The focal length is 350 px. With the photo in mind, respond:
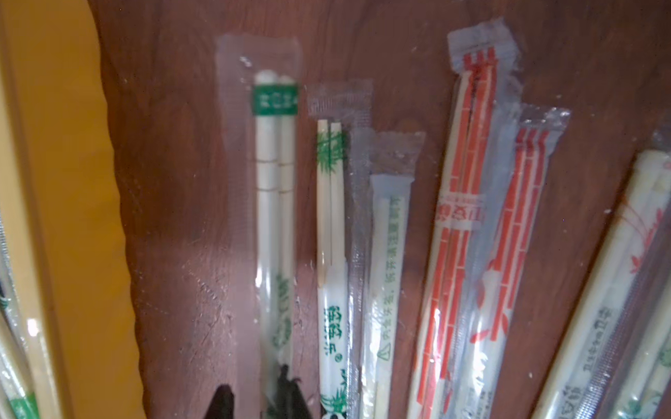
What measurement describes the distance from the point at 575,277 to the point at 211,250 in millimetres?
133

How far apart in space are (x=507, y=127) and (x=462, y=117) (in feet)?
0.049

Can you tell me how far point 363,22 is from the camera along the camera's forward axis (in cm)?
11.8

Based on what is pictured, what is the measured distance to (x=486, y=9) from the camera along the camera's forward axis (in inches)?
4.83

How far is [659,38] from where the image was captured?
0.432 feet

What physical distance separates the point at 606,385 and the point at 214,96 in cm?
17.8

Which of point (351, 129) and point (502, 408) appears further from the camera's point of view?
point (502, 408)

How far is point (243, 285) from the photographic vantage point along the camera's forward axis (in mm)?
132

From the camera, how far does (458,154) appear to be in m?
0.130

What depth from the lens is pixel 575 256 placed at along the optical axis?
0.471 ft

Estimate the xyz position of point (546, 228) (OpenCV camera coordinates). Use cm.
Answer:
(7.2, 0.6, 14.0)

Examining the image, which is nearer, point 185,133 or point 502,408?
point 185,133

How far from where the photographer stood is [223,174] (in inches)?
4.80

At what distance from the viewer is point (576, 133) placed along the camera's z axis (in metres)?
0.135

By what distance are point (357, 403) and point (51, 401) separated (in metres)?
0.108

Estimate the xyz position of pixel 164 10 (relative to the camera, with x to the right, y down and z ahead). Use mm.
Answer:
(-58, -63, 109)

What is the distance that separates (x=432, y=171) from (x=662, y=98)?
73 millimetres

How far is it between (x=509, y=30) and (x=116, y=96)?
0.437ft

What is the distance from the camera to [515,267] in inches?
5.47

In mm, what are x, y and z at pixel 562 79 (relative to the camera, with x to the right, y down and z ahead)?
(71, -39, 130)

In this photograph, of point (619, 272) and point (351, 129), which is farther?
point (619, 272)
